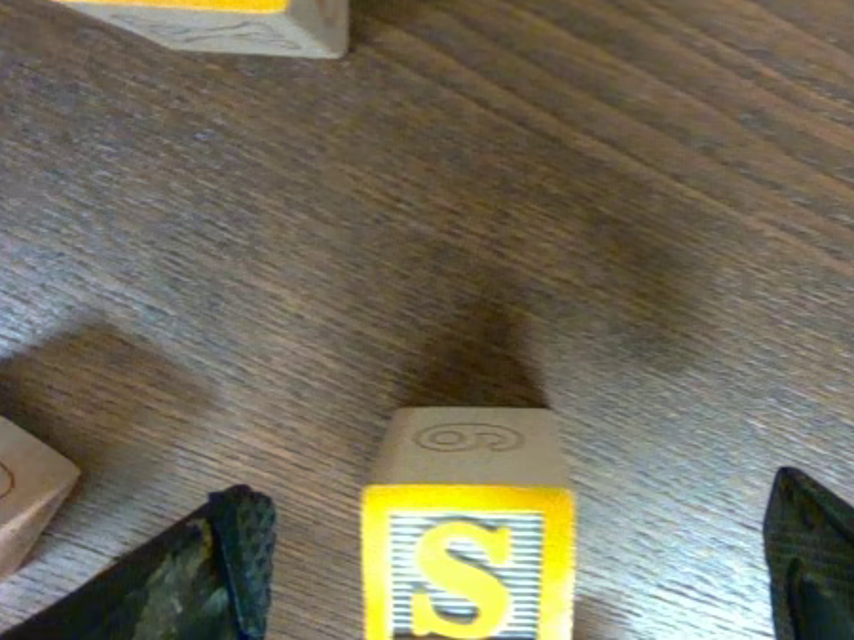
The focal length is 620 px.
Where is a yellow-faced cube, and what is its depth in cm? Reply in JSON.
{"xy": [469, 498], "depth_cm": 8.7}
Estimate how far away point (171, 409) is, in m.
0.118
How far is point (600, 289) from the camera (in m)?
0.114
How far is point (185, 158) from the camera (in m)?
0.109
